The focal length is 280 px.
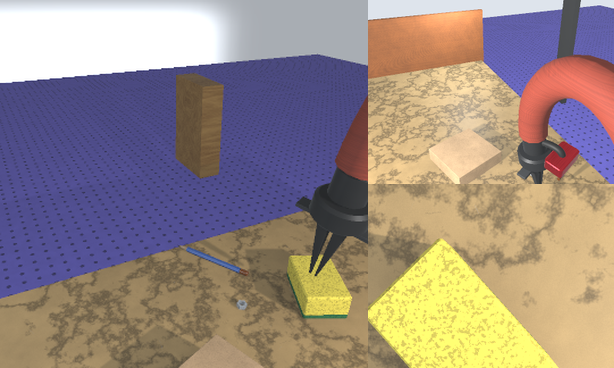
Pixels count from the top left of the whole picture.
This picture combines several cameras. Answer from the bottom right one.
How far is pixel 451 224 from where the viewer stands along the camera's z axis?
0.193 metres

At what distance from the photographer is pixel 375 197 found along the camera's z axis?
19.5cm

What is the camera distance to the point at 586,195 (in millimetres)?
192

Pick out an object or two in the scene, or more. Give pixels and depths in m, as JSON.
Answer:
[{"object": "sponge", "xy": [460, 337], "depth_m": 0.149}]

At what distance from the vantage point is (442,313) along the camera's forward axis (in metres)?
0.150

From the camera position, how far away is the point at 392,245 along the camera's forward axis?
0.193m

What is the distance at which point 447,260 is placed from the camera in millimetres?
152

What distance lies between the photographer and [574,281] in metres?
0.189
